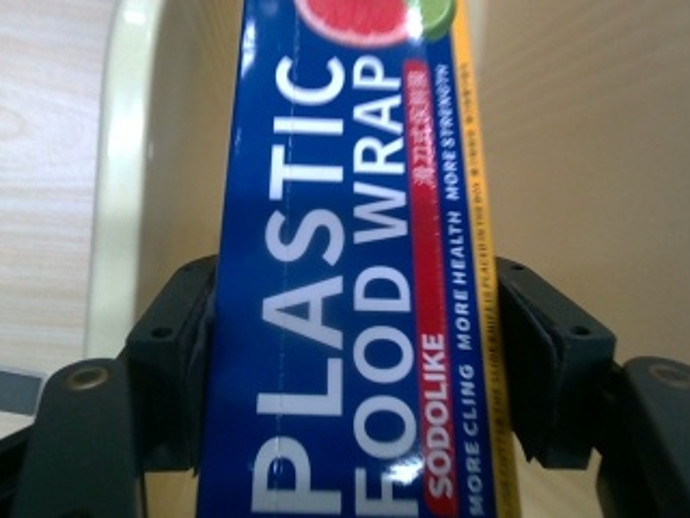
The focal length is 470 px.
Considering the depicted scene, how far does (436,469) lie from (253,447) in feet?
0.103

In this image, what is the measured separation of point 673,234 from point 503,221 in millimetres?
88

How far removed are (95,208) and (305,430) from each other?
6.4 centimetres

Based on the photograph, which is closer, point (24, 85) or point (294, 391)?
point (294, 391)

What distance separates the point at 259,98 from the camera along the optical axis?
0.103 metres

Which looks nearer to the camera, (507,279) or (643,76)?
(507,279)

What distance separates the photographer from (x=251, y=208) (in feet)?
0.300

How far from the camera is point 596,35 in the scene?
18.6 cm

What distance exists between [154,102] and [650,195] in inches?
5.96

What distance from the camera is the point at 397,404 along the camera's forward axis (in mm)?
83

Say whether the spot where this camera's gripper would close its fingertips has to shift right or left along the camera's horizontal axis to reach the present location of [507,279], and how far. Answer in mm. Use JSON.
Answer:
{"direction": "right", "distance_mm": 32}

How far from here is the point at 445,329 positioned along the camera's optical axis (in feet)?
0.289

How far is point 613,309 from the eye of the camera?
0.552 feet

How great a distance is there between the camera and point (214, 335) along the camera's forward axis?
0.083m

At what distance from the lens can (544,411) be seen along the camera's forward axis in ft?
0.265

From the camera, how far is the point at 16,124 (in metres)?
0.225

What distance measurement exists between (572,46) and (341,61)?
5.33 inches

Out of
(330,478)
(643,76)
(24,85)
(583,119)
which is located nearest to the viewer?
(330,478)

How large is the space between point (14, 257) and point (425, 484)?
24.4 centimetres

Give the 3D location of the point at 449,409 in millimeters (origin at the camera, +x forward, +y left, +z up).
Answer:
(84, -18, -26)

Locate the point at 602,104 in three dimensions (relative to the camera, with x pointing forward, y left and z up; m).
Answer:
(0.180, -0.094, 0.057)

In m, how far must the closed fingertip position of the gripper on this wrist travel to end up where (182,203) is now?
0.056

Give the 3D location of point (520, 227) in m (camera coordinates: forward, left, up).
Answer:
(0.220, -0.079, 0.014)

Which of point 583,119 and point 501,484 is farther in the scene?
point 583,119

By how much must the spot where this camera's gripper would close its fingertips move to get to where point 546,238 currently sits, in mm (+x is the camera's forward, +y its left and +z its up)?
(89, -84, 16)

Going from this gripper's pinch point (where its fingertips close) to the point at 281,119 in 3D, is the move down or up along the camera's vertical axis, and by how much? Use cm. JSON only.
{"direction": "up", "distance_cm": 3.8}

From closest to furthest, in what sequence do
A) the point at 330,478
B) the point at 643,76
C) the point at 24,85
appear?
the point at 330,478 → the point at 643,76 → the point at 24,85
